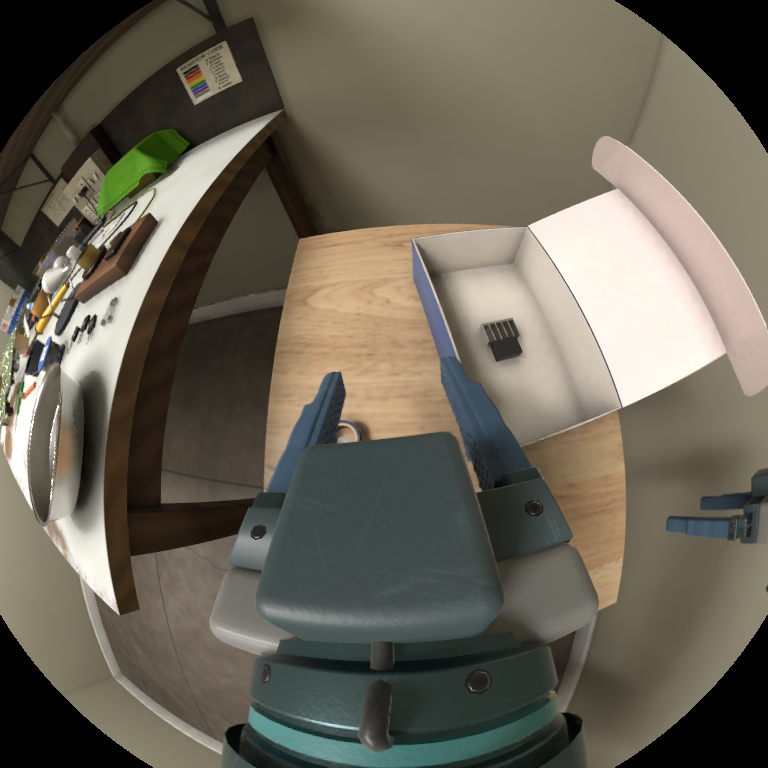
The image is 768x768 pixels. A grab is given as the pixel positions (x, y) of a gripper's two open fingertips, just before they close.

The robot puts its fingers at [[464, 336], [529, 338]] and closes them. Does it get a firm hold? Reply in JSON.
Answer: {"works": true}

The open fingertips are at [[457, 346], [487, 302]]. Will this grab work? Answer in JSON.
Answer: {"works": false, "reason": "slips"}

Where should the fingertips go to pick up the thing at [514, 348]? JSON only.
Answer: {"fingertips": [[475, 348], [524, 337]]}

